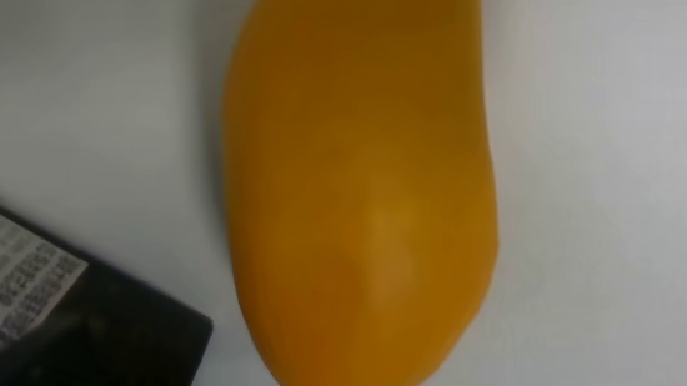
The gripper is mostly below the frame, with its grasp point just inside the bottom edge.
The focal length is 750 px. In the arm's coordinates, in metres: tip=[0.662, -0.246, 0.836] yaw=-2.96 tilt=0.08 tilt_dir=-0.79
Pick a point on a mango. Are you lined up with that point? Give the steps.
Mango: at (364, 168)
Where the gripper would land: (427, 255)
Gap right in the image ≈ -0.013 m
Gap up in the image ≈ 0.021 m
Image right, in the arm's axes = (cos(yaw), sin(yaw)) = (cos(-2.96), sin(-2.96)) = (-0.984, -0.181)
Image up, in the arm's axes = (-sin(yaw), cos(yaw)) = (0.181, -0.984)
Move = gap right × image right + gap up × image up = -0.013 × (-0.984, -0.181) + 0.021 × (0.181, -0.984) = (0.017, -0.018) m
Goal = tip + move = (0.662, -0.246) + (0.017, -0.018) = (0.679, -0.264) m
Length of the move = √(0.017² + (-0.018)²) = 0.025 m
Lined up (within 0.02 m)? 0.025 ≥ 0.02, so no
